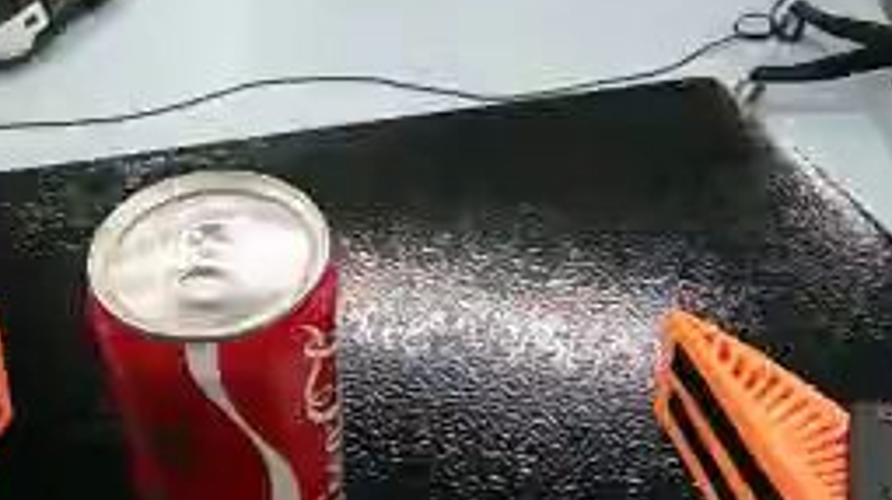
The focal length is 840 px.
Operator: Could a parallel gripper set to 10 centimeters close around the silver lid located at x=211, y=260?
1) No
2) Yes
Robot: 2
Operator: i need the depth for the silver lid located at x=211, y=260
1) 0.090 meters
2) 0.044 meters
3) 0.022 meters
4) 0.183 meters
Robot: 4
